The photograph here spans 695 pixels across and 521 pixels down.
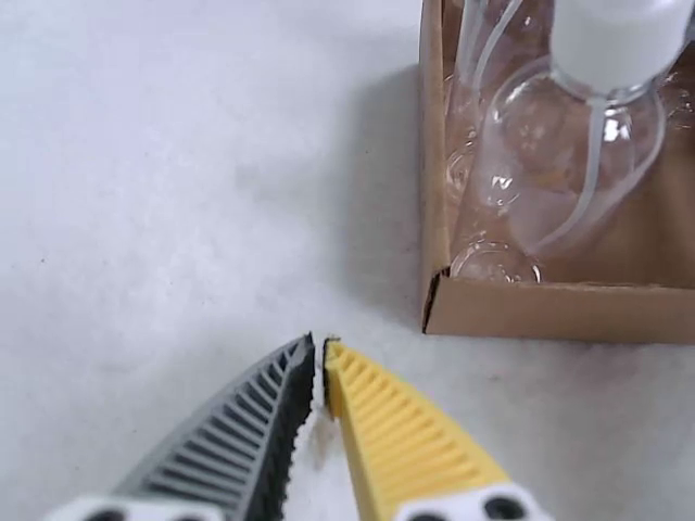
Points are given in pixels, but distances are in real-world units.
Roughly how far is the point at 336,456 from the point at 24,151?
170 millimetres

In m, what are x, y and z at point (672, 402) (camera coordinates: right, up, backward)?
(0.110, -0.048, -0.162)

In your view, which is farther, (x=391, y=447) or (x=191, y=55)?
(x=191, y=55)

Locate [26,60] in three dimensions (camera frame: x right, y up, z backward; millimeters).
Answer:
(-138, 87, -218)

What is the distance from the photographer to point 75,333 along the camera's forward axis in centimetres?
16.8

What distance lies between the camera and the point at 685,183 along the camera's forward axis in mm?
188

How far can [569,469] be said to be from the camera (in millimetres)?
153

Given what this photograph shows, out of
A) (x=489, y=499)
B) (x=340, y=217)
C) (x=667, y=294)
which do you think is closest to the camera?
(x=489, y=499)

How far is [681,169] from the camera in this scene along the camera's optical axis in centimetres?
19.1

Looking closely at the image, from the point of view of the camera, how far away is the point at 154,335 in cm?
16.8

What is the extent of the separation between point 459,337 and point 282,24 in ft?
0.527

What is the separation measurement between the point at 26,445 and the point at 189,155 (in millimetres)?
115

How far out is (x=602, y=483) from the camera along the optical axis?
0.151 meters

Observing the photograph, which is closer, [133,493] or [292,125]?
[133,493]

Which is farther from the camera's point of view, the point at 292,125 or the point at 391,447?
the point at 292,125

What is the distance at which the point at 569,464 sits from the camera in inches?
6.05

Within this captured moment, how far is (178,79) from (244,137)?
43 mm

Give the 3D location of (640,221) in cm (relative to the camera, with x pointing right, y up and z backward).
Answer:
(11.2, 1.3, -18.3)

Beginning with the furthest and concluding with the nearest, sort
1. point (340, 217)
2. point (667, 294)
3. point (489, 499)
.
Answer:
1. point (340, 217)
2. point (667, 294)
3. point (489, 499)

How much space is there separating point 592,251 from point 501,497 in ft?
0.419

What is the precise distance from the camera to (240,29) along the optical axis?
0.225 meters

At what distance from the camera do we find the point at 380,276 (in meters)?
0.178

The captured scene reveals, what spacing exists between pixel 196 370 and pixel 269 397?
2.45 inches
